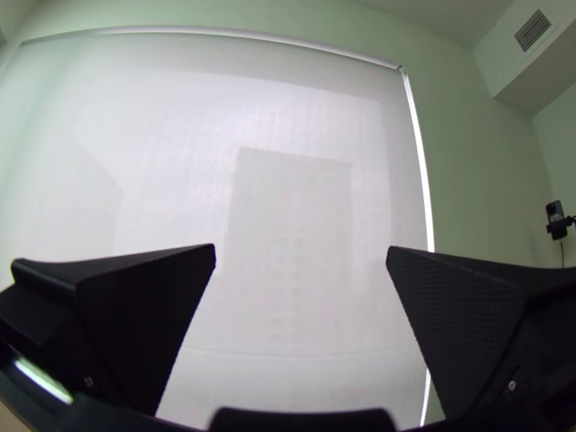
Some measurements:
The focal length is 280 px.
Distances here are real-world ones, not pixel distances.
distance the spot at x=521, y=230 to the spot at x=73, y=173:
161.6 cm
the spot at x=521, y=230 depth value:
84.1 cm
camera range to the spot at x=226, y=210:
66.9 cm
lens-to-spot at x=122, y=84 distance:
69.9 cm
